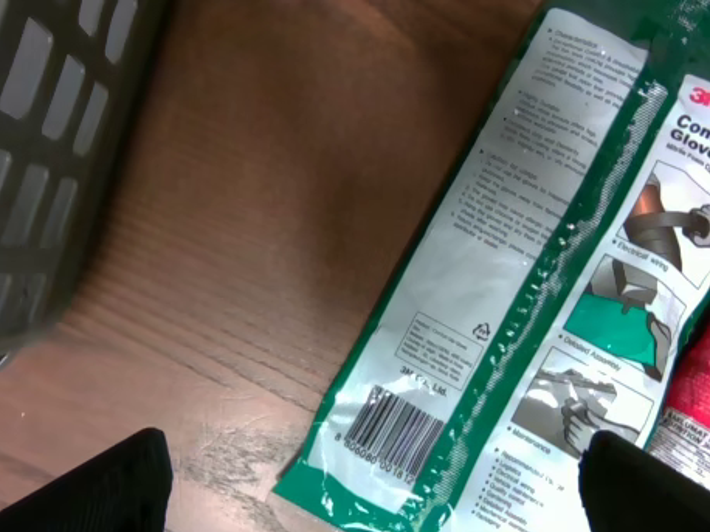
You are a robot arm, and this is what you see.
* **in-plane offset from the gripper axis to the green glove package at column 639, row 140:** Right 12.0 centimeters, up 3.2 centimeters.
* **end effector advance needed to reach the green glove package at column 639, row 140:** 15.6 centimeters.
